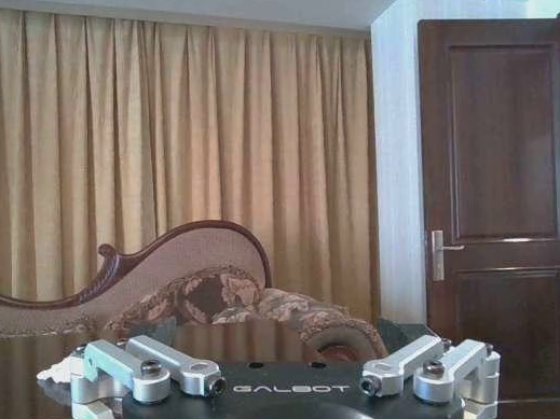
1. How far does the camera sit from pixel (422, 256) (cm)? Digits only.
210.6
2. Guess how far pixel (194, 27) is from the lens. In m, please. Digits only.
2.740
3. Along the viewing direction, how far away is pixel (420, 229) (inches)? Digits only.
83.9
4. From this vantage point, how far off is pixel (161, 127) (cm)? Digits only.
261.9
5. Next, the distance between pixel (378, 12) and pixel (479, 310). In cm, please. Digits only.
173.2
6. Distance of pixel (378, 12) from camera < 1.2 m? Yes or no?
No.
